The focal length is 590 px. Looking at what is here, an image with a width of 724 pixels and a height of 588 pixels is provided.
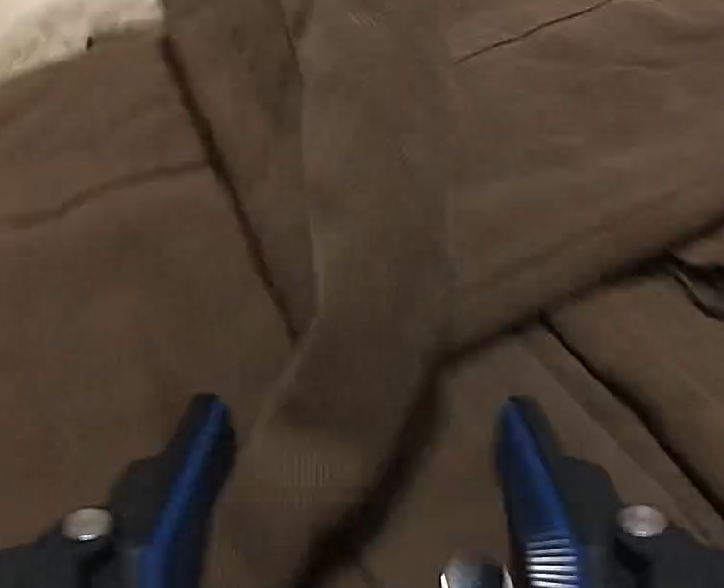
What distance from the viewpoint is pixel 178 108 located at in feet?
0.631

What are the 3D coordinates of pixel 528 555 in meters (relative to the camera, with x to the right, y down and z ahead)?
(0.026, 0.042, 0.086)

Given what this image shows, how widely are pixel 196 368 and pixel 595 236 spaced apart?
4.72 inches

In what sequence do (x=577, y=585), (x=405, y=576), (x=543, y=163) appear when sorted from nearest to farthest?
1. (x=577, y=585)
2. (x=405, y=576)
3. (x=543, y=163)

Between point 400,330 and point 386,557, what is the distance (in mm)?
55

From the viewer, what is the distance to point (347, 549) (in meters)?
0.133

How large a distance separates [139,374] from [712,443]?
0.157m

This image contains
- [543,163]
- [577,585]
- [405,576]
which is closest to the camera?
[577,585]

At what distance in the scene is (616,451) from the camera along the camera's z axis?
0.146 m

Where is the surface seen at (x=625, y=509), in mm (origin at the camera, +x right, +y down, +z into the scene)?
(41, 34, 81)

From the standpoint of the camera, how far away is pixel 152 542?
0.258ft

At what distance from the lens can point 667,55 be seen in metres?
0.201

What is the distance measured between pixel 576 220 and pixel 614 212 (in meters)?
0.014

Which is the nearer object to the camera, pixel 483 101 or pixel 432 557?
pixel 432 557

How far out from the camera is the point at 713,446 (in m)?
0.140

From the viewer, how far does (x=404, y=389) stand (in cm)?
13.1

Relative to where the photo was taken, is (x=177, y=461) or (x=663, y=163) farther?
(x=663, y=163)

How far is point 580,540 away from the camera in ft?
0.256

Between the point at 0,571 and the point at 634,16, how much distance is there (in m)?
0.265

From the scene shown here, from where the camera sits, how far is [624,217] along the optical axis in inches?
6.63

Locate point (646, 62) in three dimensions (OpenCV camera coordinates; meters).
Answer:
(0.111, -0.089, 0.199)

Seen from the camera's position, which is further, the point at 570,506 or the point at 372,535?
the point at 372,535

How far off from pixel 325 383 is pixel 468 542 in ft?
0.176
